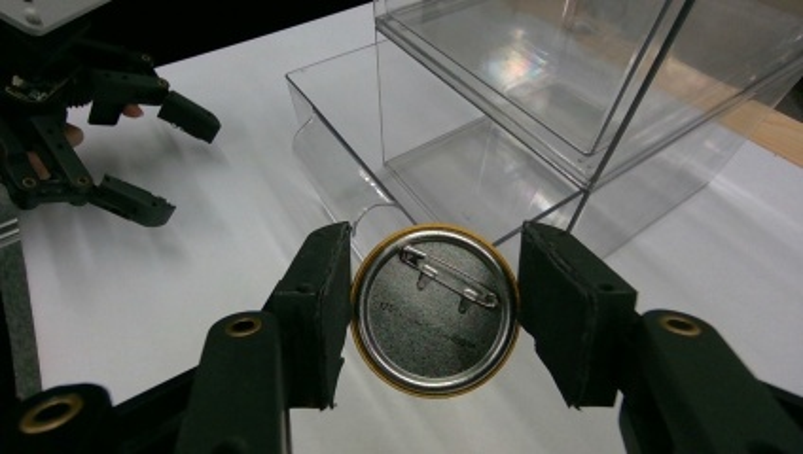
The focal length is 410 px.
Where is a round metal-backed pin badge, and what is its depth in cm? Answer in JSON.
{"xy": [432, 290], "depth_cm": 9.5}
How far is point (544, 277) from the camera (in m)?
0.080
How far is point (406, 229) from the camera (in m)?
0.101
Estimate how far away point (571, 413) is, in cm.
20.9
